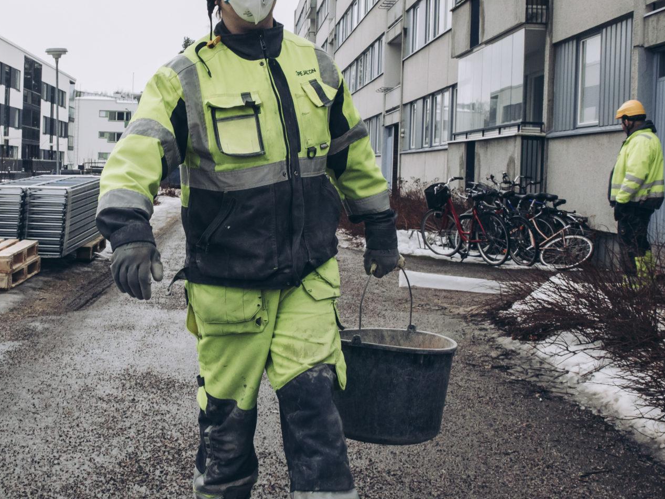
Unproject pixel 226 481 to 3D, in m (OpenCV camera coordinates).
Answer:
(-0.36, 0.77, 2.67)

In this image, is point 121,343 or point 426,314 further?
point 426,314

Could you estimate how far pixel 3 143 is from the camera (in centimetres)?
6040

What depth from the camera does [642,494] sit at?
12.1 ft

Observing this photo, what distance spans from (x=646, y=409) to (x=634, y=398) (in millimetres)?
191

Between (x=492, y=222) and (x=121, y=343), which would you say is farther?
(x=492, y=222)

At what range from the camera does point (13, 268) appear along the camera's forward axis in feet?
31.2

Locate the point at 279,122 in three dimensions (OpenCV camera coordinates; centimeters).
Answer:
(-18, -42, 259)

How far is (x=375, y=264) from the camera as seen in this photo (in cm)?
310

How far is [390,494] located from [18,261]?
24.8 feet

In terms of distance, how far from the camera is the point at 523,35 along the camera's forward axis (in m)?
14.8

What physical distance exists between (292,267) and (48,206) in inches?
393

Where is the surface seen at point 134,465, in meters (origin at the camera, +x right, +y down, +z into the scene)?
(-0.93, 1.00, 3.68)

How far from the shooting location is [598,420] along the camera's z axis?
479 centimetres

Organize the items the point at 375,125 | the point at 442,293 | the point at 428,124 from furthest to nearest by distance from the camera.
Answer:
1. the point at 375,125
2. the point at 428,124
3. the point at 442,293

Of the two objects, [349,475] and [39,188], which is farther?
[39,188]

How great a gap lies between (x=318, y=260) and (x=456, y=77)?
63.8 feet

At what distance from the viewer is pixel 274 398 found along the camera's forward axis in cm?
497

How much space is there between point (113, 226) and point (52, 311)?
6.19 m

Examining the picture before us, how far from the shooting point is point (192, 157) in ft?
8.47

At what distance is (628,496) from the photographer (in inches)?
144

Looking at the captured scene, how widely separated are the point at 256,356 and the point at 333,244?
48 centimetres

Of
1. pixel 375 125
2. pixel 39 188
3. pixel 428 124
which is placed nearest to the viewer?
pixel 39 188
